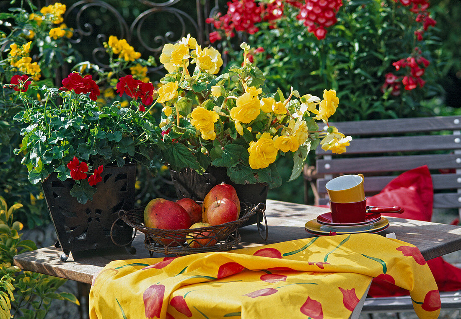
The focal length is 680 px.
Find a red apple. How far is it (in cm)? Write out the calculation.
Position in the image: (166, 216)
Edge pixels: (144, 208), (190, 225)
Span in pixels = √((190 - 144)² + (225 - 208)²) = 49 px
Real span ≈ 9.4 cm
Distance from the camera = focal length × real span / span in pixels = 680 × 9.4 / 49 = 130.4 cm
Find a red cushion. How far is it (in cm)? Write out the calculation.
Position in the image: (408, 194)
Edge pixels: (366, 203), (433, 189)
Span in pixels = √((433 - 366)² + (203 - 189)²) = 68 px
Real span ≈ 19.5 cm
Distance from the camera = focal length × real span / span in pixels = 680 × 19.5 / 68 = 195.0 cm
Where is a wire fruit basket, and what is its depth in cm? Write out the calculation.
Position in the image: (194, 234)
Edge pixels: (133, 237), (266, 229)
Span in pixels = √((266 - 133)² + (237 - 229)²) = 133 px
Real span ≈ 25.2 cm
Distance from the camera = focal length × real span / span in pixels = 680 × 25.2 / 133 = 128.8 cm
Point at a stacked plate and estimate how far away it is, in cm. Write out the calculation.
Position in the image: (342, 228)
Edge pixels: (305, 226), (388, 223)
Span in pixels = √((388 - 305)² + (226 - 223)²) = 83 px
Real span ≈ 17.1 cm
Distance from the camera = focal length × real span / span in pixels = 680 × 17.1 / 83 = 140.1 cm
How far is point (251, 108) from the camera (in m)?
1.30
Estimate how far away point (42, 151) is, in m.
1.28
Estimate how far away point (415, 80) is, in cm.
229.3
